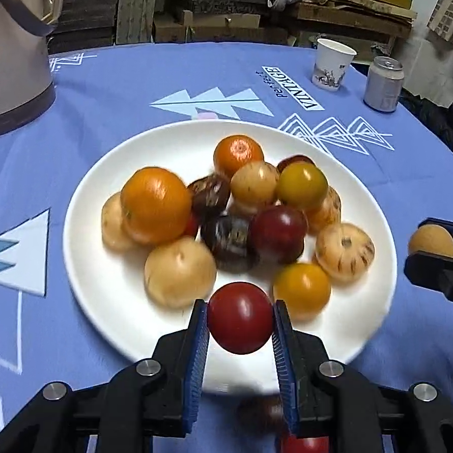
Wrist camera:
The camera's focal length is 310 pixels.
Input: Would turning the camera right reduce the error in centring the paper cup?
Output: Yes.
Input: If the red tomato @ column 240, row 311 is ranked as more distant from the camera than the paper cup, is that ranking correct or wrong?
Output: Wrong.
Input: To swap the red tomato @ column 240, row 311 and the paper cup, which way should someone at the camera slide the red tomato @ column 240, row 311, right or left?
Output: Right.
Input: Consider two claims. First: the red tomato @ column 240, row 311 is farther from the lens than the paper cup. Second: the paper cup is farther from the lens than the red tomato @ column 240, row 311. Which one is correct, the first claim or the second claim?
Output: The second claim.
